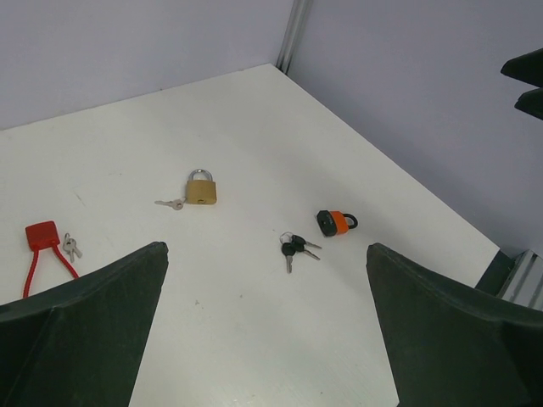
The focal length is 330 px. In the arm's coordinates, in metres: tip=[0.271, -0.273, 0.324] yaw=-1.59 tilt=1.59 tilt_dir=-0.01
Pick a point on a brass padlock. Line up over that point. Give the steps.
Brass padlock: at (200, 192)
Going straight down, the gripper lands at: (200, 394)
Offset right in the image ≈ -0.043 m
Offset up in the image ≈ 0.287 m
Image right, in the arm's axes = (cos(yaw), sin(yaw)) = (cos(-1.59), sin(-1.59)) = (-0.019, -1.000)
Image up, in the arm's axes = (-sin(yaw), cos(yaw)) = (1.000, -0.019)
Move = offset right × image right + offset up × image up = -0.043 × (-0.019, -1.000) + 0.287 × (1.000, -0.019) = (0.288, 0.038) m
Target = tip + move = (0.271, -0.273) + (0.288, 0.038) = (0.559, -0.235) m
Length of the move = √(0.288² + 0.038²) = 0.290 m
Lined up before the move (within 0.02 m)? 0.290 ≥ 0.02, so no
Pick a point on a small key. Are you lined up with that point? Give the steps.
Small key: at (176, 203)
Going straight down, the gripper lands at: (200, 394)
Offset right in the image ≈ -0.078 m
Offset up in the image ≈ 0.268 m
Image right, in the arm's axes = (cos(yaw), sin(yaw)) = (cos(-1.59), sin(-1.59)) = (-0.019, -1.000)
Image up, in the arm's axes = (-sin(yaw), cos(yaw)) = (1.000, -0.019)
Move = offset right × image right + offset up × image up = -0.078 × (-0.019, -1.000) + 0.268 × (1.000, -0.019) = (0.269, 0.073) m
Target = tip + move = (0.271, -0.273) + (0.269, 0.073) = (0.540, -0.200) m
Length of the move = √(0.269² + 0.073²) = 0.279 m
Lined up (within 0.02 m)? 0.279 ≥ 0.02, so no
